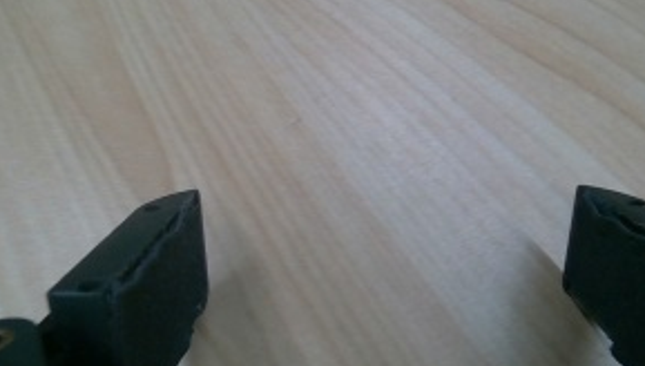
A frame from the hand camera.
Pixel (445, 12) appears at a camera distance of 5.5 in.
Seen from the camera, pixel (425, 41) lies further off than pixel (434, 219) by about 1.1 in.
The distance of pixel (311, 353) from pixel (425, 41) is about 3.5 in.
